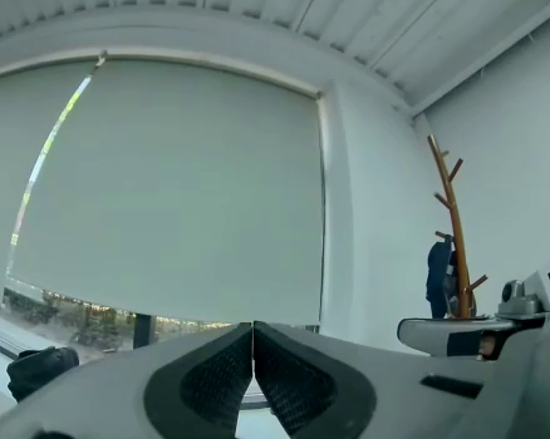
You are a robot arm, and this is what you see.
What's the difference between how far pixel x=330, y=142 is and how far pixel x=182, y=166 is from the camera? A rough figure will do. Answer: around 327 millimetres
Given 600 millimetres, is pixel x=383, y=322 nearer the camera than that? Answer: no
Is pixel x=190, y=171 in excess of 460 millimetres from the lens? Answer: yes
